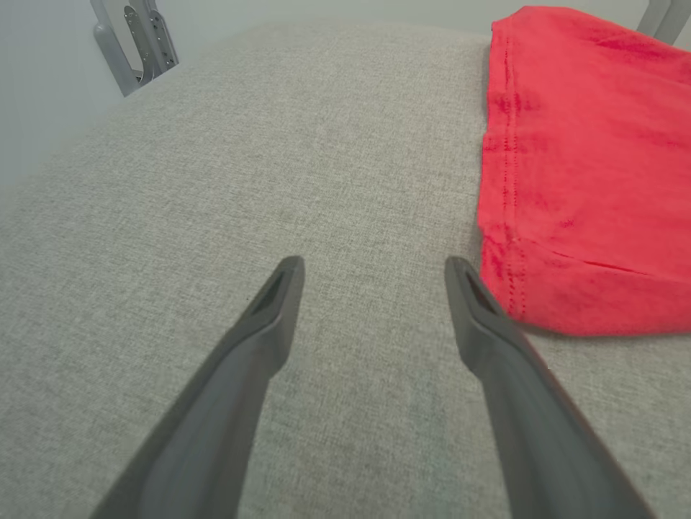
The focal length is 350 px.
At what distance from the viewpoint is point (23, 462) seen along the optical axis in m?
0.131

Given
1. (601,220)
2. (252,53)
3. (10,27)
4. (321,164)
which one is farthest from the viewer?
(10,27)

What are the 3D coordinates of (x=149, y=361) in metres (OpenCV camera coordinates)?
(-0.077, 0.040, 0.143)

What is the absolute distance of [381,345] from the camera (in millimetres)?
139

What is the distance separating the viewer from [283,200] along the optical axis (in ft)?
0.608

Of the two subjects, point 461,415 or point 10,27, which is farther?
point 10,27

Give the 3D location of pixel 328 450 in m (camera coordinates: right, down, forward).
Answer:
(-0.006, 0.066, 0.123)

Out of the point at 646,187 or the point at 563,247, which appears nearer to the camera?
the point at 563,247

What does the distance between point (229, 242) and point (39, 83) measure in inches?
28.86

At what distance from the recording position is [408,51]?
0.297 m

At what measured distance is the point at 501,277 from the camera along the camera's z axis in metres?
0.132

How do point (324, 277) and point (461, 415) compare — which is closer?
point (461, 415)

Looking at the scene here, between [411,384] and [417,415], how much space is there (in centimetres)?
1.1

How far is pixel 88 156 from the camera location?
0.740 feet

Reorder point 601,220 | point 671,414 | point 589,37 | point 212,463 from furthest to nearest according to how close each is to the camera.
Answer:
point 589,37, point 601,220, point 671,414, point 212,463

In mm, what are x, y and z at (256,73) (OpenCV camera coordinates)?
(-71, -150, 281)

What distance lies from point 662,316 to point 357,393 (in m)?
0.119

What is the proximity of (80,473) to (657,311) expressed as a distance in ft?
0.722

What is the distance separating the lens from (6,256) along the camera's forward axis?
0.585 ft

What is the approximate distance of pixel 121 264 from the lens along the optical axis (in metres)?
0.169

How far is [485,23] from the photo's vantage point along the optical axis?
1.921ft

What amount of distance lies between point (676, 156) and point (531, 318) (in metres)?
0.148

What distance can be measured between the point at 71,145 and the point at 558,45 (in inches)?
14.17
